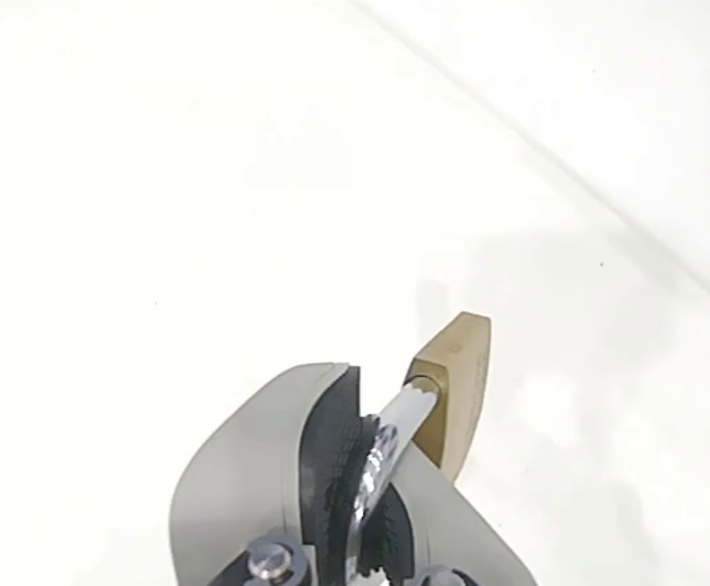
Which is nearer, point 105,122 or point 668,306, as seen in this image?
point 668,306

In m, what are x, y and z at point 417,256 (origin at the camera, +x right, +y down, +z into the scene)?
(0.018, -0.010, 0.195)

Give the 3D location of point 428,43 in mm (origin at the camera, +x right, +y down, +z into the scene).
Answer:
(20, -68, 196)

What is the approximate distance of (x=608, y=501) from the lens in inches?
7.20

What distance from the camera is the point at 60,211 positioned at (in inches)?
8.58

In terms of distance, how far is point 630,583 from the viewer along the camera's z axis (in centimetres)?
18.1

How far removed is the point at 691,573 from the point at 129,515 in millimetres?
180

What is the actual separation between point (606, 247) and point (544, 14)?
0.064 meters

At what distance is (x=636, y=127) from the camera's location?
18.4cm

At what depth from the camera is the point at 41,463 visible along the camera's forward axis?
21.8cm

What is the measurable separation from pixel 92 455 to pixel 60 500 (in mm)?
21

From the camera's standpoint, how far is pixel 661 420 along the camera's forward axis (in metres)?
0.181

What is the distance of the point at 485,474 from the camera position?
190 mm

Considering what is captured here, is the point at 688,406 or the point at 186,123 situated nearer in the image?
the point at 688,406

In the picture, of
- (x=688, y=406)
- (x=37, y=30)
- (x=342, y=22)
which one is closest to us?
(x=688, y=406)

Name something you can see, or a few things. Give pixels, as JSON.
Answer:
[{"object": "brass padlock", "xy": [459, 388]}]

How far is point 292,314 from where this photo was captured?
20.2cm

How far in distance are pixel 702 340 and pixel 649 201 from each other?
1.62 inches
